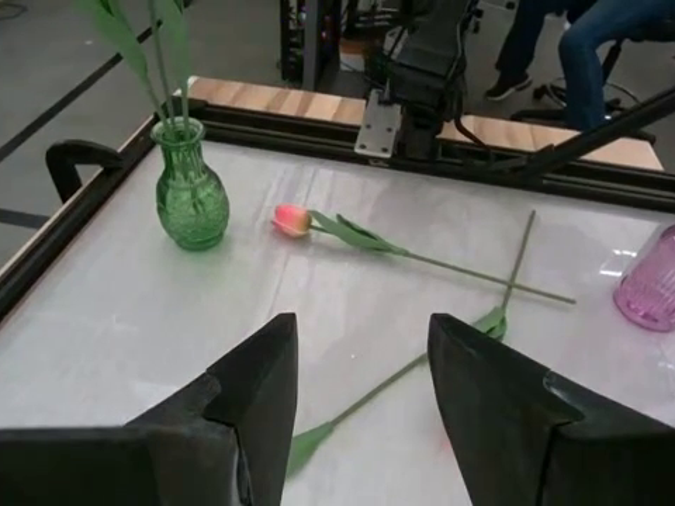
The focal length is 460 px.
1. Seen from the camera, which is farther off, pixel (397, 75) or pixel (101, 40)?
Pixel (101, 40)
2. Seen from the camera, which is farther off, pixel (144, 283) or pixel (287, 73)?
Pixel (287, 73)
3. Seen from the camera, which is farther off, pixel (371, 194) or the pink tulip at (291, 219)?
Pixel (371, 194)
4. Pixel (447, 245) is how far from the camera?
About 52.7 centimeters
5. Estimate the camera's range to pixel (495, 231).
About 55.1 centimeters
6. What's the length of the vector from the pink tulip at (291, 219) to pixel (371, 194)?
About 12.9 centimeters
